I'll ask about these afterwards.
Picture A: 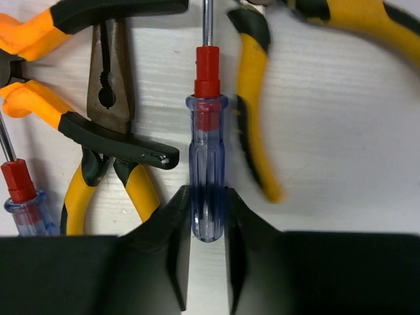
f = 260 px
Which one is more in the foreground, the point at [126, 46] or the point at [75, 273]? The point at [75, 273].
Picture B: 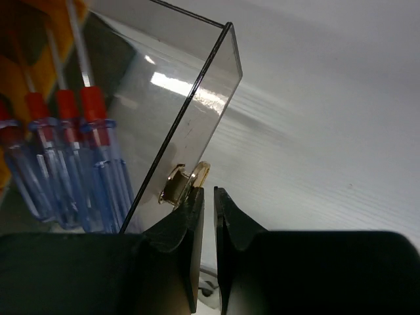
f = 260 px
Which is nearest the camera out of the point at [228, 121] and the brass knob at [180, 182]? The brass knob at [180, 182].
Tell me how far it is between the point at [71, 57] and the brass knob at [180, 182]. 15.2 cm.
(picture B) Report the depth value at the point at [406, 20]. 22.3 cm.
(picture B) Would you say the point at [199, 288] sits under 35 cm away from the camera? Yep.
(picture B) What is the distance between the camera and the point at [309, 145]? 23.5 cm.
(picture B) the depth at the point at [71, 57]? 20.8 cm.
